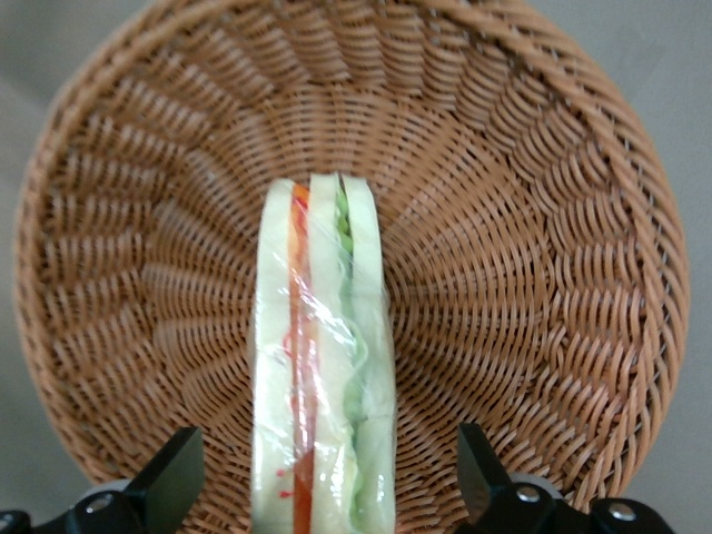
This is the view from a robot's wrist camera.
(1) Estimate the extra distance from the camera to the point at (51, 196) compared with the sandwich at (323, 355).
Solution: By about 1.5 inches.
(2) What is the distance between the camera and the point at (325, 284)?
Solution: It's about 6.6 inches away.
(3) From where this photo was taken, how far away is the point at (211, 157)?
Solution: 8.7 inches or so.
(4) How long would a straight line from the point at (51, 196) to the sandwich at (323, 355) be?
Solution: Around 5.7 inches, point to point.
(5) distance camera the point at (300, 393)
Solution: 5.8 inches, roughly.
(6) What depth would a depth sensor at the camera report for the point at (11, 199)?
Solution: Maybe 9.9 inches.
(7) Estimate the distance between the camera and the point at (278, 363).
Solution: 6.0 inches, roughly.
